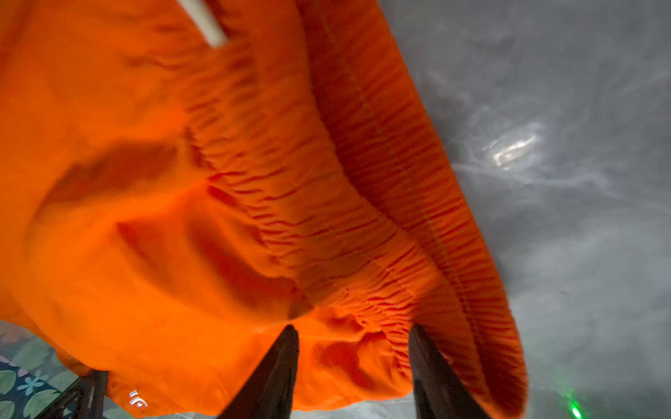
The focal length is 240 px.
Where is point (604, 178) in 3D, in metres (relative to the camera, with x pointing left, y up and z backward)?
(-0.078, 0.007, -0.072)

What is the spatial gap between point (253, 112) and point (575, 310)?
0.14 metres

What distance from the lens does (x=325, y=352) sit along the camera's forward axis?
133mm

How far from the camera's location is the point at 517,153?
0.07 metres

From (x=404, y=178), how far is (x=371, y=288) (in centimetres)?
3.8

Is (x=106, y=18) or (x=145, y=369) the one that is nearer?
(x=106, y=18)

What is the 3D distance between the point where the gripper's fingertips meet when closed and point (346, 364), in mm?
45

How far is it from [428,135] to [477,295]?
5.7cm

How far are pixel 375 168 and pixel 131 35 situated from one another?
0.08 metres

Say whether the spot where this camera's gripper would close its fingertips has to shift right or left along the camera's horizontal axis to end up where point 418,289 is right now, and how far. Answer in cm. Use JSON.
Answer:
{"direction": "right", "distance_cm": 2.5}

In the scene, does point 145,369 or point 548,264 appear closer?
point 548,264

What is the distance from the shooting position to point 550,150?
7.2 centimetres

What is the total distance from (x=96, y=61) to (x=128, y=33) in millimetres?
17

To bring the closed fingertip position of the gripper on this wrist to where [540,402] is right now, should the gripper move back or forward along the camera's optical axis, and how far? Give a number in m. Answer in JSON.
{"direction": "forward", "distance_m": 0.038}

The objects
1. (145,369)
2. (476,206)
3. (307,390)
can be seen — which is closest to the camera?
(476,206)

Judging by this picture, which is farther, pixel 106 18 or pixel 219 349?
pixel 219 349

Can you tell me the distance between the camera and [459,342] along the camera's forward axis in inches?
3.34

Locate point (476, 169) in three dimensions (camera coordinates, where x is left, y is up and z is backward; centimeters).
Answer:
(-4.2, 1.0, -8.0)

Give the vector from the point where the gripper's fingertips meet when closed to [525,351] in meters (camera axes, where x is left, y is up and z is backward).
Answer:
(-0.087, -0.019, -0.021)

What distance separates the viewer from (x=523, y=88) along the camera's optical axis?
2.60 inches

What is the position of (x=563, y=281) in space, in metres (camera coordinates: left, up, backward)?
(-0.084, -0.030, -0.092)

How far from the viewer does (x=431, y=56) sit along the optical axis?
67 millimetres

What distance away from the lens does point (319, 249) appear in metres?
0.08

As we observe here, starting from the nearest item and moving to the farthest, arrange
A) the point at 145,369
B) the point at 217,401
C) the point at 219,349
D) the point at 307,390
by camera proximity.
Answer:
the point at 307,390, the point at 219,349, the point at 217,401, the point at 145,369

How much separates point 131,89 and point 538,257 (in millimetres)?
150

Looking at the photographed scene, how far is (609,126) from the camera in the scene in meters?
0.07

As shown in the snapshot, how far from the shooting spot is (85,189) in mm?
95
